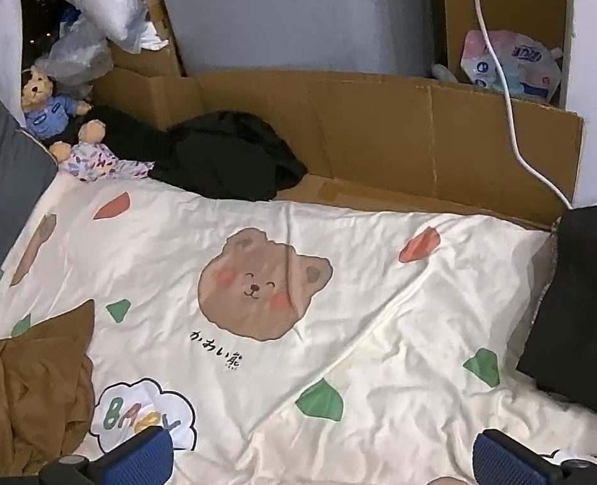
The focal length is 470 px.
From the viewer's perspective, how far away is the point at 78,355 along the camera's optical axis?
664 millimetres

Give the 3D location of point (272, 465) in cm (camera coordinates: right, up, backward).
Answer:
(-3.3, -25.5, -50.3)

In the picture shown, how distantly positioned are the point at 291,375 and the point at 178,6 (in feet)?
2.495

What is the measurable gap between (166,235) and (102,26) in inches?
19.05

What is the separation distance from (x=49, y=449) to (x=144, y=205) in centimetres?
49.2

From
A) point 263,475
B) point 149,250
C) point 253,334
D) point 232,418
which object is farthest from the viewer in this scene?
point 149,250

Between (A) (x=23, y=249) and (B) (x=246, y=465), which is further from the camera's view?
(A) (x=23, y=249)

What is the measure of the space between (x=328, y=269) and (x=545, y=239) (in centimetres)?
33.6

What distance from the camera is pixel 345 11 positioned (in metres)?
0.736

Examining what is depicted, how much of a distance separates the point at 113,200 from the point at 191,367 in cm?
42.8

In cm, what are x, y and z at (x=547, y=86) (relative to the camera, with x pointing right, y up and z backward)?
(48.8, 33.5, -82.5)

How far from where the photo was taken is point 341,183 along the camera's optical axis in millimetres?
895

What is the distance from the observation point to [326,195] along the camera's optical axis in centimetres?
88.1

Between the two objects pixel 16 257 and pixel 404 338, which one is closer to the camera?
pixel 404 338

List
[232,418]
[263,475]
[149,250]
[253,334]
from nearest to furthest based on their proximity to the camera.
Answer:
[263,475], [232,418], [253,334], [149,250]

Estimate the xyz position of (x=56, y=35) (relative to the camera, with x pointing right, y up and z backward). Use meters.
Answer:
(-0.599, 0.537, -0.991)

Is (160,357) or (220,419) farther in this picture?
(160,357)

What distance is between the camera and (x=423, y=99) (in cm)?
69.0

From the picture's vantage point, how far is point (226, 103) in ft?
3.107

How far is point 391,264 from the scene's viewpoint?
0.692 meters

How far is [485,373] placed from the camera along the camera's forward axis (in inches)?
20.69

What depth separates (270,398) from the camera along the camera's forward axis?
1.868 ft
